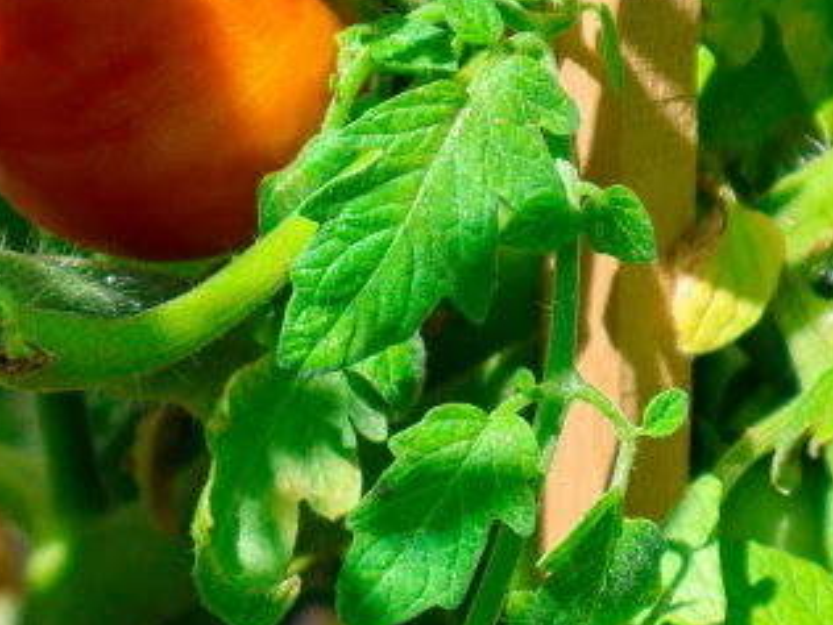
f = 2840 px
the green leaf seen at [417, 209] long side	6 centimeters.
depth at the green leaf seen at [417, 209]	40 centimeters.
